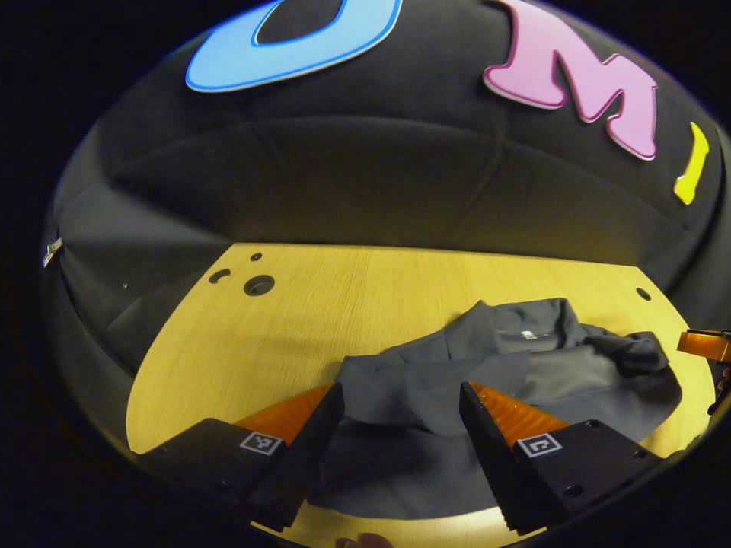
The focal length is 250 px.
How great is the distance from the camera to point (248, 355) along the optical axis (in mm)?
278

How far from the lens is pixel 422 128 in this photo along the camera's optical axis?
0.236m

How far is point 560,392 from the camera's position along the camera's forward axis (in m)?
0.182

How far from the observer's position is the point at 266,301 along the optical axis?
1.195ft

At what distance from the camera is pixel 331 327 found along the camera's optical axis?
318 millimetres

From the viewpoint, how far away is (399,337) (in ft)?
0.984

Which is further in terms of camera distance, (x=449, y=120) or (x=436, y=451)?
(x=449, y=120)

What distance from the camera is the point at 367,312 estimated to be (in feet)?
1.114

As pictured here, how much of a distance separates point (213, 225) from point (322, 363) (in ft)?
1.268

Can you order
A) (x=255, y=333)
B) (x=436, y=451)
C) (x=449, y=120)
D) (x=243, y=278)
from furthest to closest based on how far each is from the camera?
(x=243, y=278) → (x=255, y=333) → (x=449, y=120) → (x=436, y=451)

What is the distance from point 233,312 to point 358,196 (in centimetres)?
28.0

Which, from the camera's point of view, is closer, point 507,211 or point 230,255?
point 507,211

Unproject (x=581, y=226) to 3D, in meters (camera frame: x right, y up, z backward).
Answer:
(0.393, 0.107, -0.312)

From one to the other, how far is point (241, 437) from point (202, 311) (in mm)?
357

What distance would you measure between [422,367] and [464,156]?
0.292 meters

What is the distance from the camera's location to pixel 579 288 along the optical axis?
344 millimetres

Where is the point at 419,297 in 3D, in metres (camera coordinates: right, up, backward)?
(0.080, -0.041, -0.358)

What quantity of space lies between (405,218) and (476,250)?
6.36 inches

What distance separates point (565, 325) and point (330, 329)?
1.116 ft

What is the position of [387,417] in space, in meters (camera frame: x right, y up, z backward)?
(0.015, -0.152, -0.192)

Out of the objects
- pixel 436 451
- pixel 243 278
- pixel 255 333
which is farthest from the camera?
pixel 243 278

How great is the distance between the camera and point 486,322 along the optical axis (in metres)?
0.273
